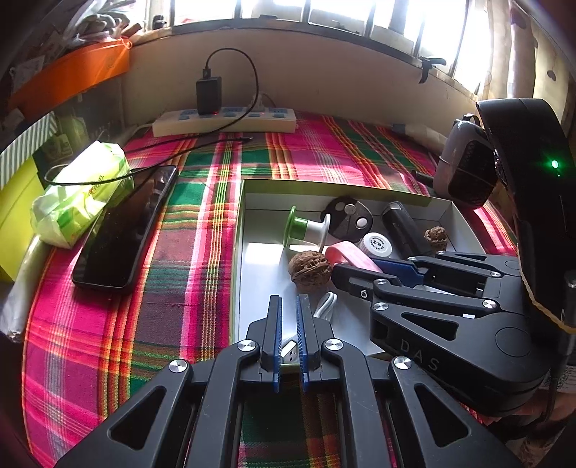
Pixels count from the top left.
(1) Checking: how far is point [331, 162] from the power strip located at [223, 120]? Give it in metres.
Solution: ~0.187 metres
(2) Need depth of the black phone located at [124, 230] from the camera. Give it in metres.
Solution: The depth is 0.163 metres.
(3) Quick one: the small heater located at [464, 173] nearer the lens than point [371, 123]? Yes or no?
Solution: Yes.
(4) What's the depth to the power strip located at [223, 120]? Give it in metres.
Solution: About 0.307 metres.
